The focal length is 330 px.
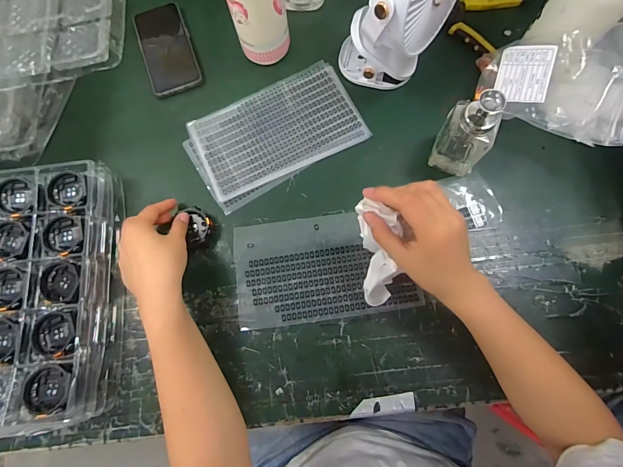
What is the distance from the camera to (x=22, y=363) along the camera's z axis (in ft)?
1.188

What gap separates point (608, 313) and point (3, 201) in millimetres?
749

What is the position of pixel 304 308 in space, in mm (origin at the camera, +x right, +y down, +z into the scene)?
(-9, 92, 405)

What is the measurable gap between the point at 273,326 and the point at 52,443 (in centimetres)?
28.2

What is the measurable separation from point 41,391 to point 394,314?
1.312ft

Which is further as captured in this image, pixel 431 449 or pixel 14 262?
pixel 431 449

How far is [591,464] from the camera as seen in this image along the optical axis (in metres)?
0.287

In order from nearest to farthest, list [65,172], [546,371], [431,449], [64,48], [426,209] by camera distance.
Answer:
[426,209] → [546,371] → [64,48] → [65,172] → [431,449]

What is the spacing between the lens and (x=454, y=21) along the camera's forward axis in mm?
495

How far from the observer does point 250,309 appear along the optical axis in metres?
0.407

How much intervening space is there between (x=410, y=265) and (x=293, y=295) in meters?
0.160

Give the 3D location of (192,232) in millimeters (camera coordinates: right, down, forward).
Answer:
(-154, -2, 426)

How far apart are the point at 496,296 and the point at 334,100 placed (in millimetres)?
332

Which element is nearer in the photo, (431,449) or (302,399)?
(302,399)

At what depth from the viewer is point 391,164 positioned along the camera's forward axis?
0.452 metres

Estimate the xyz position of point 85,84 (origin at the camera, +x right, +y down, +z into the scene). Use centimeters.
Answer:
(-34.7, -22.9, 50.4)

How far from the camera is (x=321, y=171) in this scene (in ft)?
1.478

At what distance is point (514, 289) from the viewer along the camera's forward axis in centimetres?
40.1

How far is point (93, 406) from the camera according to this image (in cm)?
36.0

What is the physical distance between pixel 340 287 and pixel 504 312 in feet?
0.578

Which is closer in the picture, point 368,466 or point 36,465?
point 368,466

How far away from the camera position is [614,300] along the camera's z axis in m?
0.392

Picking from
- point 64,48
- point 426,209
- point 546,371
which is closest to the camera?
point 426,209
